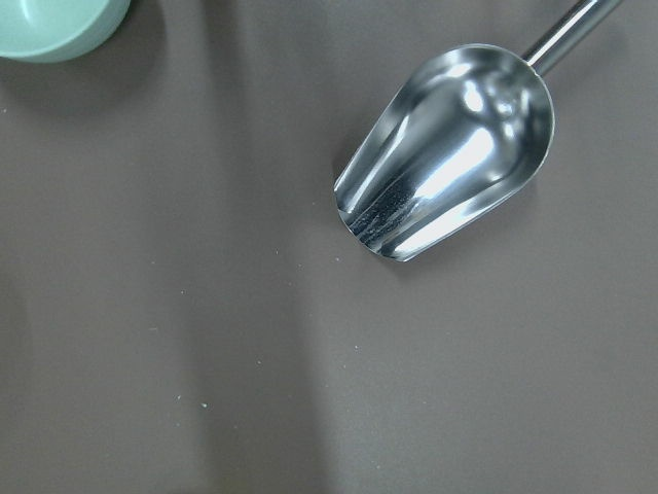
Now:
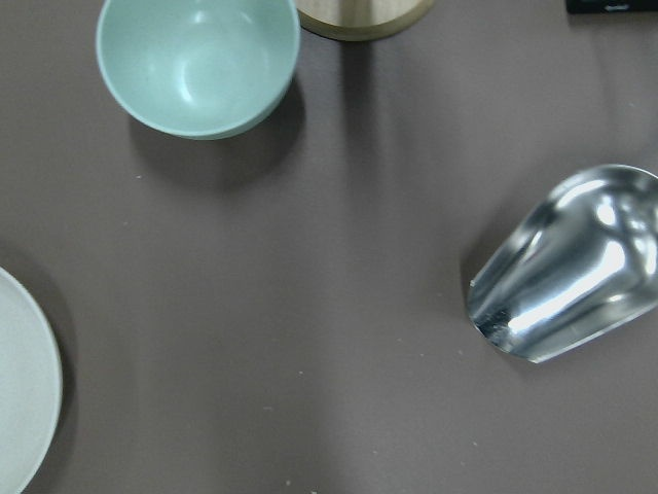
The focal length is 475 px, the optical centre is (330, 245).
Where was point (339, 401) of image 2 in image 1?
[222, 317]
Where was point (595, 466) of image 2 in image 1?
[478, 362]
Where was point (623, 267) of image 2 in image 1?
[492, 155]
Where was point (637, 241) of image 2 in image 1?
[506, 126]
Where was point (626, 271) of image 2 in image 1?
[495, 159]
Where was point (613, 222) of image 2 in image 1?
[481, 108]
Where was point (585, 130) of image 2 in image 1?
[459, 13]
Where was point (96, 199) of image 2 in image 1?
out of view
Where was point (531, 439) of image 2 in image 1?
[412, 340]
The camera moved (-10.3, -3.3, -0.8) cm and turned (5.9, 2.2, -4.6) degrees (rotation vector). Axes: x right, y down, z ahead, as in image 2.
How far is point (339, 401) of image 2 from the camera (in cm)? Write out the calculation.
In image 1: (222, 317)
Lens distortion: small
Without the rotation = (222, 317) rotated by (-5.9, -2.2, 4.6) degrees = (193, 359)
Shift in x = 193 - 339 = -146 px
Pixels from centre = 193 - 330 = -137 px
Depth = (focal length * move right - pixels from centre * move ahead) / shift = (475 * (-10.3) - (-137) * (-0.8)) / (-146) = (-4892.5 - 109.6) / (-146) = -5002.1 / (-146) = 34.3 cm
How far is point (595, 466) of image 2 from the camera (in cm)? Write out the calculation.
In image 1: (478, 362)
Lens distortion: small
Without the rotation = (478, 362) rotated by (-5.9, -2.2, 4.6) degrees = (451, 425)
Shift in x = 451 - 595 = -144 px
Pixels from centre = 451 - 330 = 121 px
Depth = (focal length * move right - pixels from centre * move ahead) / shift = (475 * (-10.3) - 121 * (-0.8)) / (-144) = (-4892.5 - (-96.8)) / (-144) = -4795.7 / (-144) = 33.3 cm
